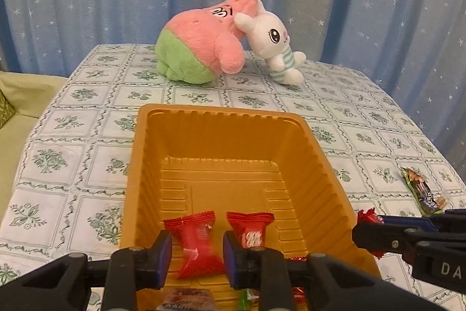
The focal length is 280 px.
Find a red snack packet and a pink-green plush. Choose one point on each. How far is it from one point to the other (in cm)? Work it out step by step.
Red snack packet: pixel (197, 250), depth ≈ 23.7 cm
Pink-green plush: pixel (206, 42), depth ≈ 43.9 cm
Gap in the image plane ≈ 28.8 cm
Depth gap = 43.9 − 23.7 = 20.2 cm
Total distance = √(gap in the image plane² + depth gap²) = √(28.8² + 20.2²) = 35.2 cm
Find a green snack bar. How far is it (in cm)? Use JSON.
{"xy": [422, 190], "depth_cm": 33.8}
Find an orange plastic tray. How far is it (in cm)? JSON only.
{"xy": [147, 142], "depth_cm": 29.0}
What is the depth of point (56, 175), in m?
0.317
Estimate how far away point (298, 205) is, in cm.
31.3
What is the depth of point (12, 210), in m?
0.268
